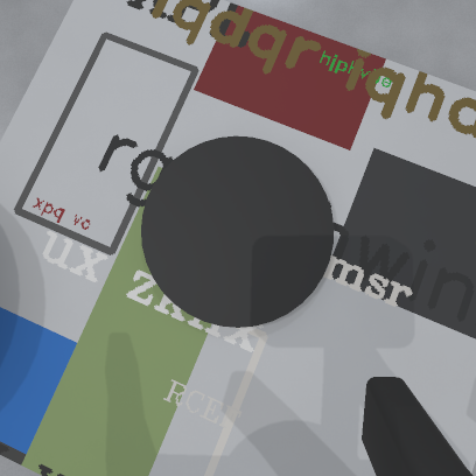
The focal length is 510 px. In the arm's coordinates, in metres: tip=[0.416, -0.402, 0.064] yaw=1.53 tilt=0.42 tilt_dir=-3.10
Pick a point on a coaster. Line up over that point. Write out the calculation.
Coaster: pixel (237, 231)
Spot straight below the gripper: (201, 358)
Error right in the picture ≈ 0.016 m
Error up in the picture ≈ 0.058 m
Picture right, in the arm's axes = (cos(yaw), sin(yaw)) = (cos(1.53), sin(1.53)) = (0.041, 0.999)
Picture up, in the arm's axes = (-sin(yaw), cos(yaw)) = (-0.999, 0.041)
Move = error right · picture right + error up · picture up = 0.016 · (0.041, 0.999) + 0.058 · (-0.999, 0.041) = (-0.057, 0.018) m
Target = tip + move = (0.416, -0.402) + (-0.057, 0.018) = (0.359, -0.384) m
Length of the move = √((-0.057)² + 0.018²) = 0.060 m
Lined up before moving (within 0.02 m)? 0.060 ≥ 0.02, so no
